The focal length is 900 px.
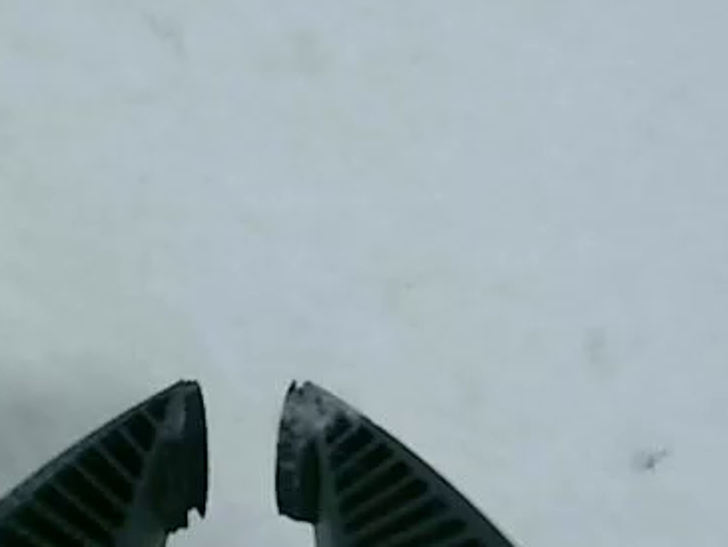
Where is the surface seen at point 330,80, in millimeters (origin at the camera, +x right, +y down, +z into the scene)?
(-7, -41, 195)

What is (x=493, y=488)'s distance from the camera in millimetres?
191

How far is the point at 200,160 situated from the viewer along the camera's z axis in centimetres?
18.1

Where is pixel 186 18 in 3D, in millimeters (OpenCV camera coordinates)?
(-37, -53, 186)

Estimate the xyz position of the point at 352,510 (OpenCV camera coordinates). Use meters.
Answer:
(-0.001, 0.028, 0.107)

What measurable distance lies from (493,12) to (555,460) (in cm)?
10.2

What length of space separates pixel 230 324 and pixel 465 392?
5.3 centimetres

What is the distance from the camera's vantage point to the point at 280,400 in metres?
0.178

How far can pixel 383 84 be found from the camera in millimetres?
200

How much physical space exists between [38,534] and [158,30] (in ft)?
0.382

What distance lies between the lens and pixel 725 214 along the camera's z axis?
0.226 metres

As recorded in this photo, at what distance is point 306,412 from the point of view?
12.5 cm

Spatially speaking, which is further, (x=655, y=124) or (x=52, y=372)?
(x=655, y=124)

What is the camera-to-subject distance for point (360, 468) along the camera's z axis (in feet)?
0.372

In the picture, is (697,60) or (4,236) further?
(697,60)

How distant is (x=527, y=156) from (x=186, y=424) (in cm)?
11.5

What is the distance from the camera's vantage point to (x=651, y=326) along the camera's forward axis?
0.213m

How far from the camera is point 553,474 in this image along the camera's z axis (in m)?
0.197

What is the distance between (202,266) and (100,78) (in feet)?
0.140

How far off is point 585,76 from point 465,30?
0.031 meters
